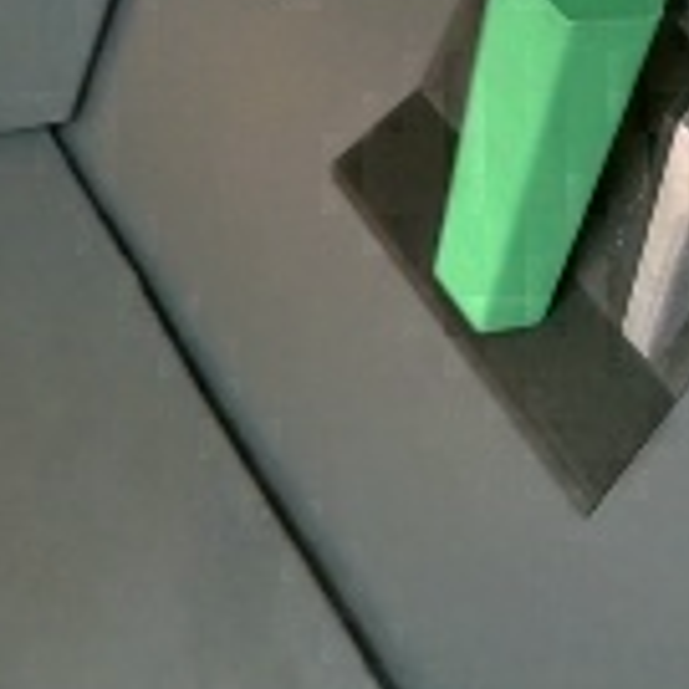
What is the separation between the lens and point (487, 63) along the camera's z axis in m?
0.182

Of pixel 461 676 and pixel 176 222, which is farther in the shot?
pixel 176 222

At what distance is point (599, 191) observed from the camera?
0.800 feet

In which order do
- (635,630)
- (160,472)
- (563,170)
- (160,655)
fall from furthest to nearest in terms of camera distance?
(160,472)
(160,655)
(635,630)
(563,170)

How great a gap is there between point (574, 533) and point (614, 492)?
0.020 m

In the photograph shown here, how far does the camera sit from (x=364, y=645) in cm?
33.8

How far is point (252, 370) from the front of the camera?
358 millimetres

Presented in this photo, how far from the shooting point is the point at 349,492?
333mm

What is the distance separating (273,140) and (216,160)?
1.33 inches

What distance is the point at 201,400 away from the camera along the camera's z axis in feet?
1.208

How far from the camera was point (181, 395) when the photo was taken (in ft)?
1.212

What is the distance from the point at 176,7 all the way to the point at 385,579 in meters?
0.208

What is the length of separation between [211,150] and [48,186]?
10.4 centimetres

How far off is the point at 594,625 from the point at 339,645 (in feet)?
0.347

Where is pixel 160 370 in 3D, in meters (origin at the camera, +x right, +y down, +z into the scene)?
(-0.082, 0.008, 0.374)

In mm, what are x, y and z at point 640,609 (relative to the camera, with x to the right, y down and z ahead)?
(98, 66, 261)

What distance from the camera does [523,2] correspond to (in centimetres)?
16.3

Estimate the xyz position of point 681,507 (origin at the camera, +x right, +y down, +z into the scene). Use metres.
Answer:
(0.107, 0.039, 0.248)

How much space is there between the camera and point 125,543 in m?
0.352

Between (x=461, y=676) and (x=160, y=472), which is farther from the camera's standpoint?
(x=160, y=472)

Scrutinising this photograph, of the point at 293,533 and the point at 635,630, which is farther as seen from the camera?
the point at 293,533

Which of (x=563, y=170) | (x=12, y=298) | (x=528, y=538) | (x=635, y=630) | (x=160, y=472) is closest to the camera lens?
(x=563, y=170)

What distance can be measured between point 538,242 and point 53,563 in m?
0.240
